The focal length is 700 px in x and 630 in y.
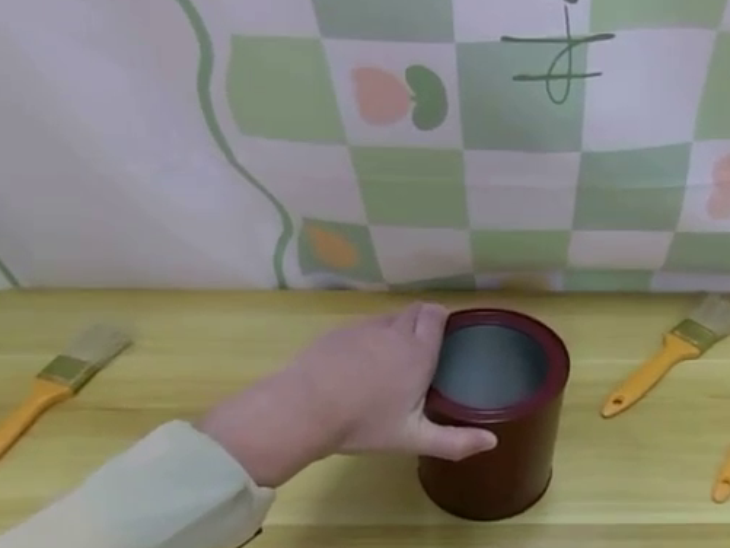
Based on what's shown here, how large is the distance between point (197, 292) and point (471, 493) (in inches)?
14.43

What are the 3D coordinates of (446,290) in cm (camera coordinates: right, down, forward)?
(8.0, 1.7, 68.7)

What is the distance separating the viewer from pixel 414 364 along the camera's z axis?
0.392m

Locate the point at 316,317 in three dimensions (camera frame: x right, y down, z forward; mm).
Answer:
(-43, 46, 666)

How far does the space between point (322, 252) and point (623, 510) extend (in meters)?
0.365

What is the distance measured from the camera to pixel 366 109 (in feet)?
1.666

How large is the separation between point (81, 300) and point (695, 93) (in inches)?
22.31

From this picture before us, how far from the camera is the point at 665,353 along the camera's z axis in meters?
0.565

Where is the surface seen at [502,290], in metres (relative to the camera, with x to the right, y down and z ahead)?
(0.134, 0.017, 0.679)

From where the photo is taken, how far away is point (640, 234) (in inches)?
23.45

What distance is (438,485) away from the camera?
0.484 meters

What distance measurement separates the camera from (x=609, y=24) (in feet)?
1.454

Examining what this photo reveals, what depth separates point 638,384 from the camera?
54.5cm

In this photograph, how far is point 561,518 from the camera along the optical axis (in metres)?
0.462

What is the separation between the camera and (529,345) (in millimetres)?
425
